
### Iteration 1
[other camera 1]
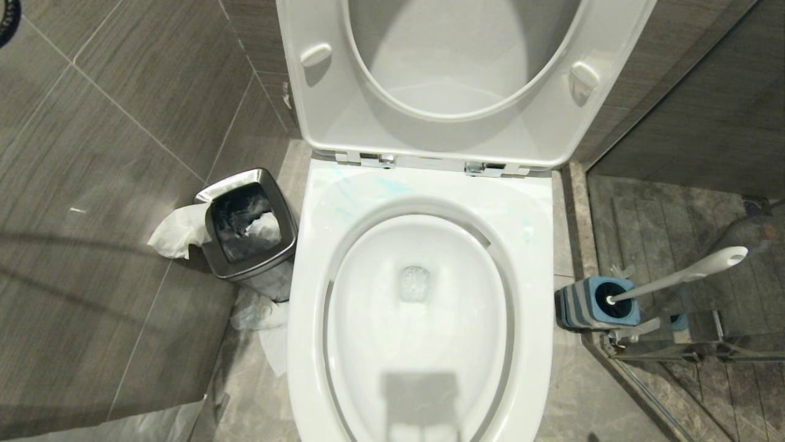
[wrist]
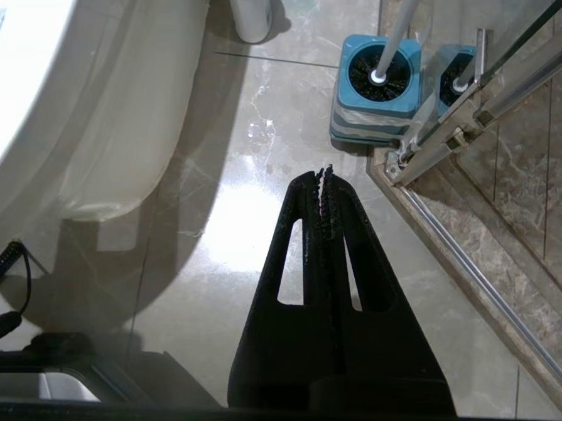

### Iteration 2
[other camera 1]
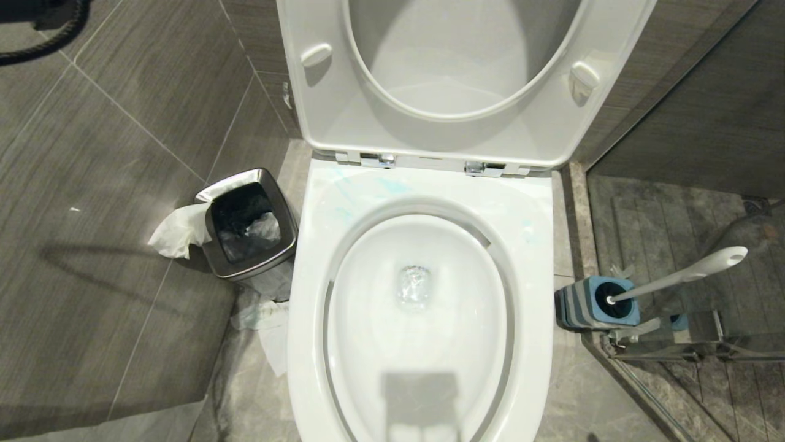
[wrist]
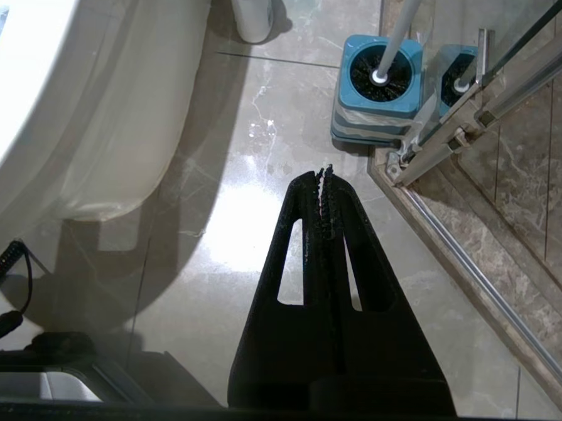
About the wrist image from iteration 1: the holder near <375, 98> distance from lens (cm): 51.1
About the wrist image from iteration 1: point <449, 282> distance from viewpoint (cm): 63.4
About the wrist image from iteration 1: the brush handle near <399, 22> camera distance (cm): 40.0
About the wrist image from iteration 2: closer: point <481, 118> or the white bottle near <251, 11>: point <481, 118>
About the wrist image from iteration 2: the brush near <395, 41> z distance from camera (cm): 43.3
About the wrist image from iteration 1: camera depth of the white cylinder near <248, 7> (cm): 60.2
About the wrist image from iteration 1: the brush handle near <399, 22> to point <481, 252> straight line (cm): 36.3
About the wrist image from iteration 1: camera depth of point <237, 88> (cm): 68.7
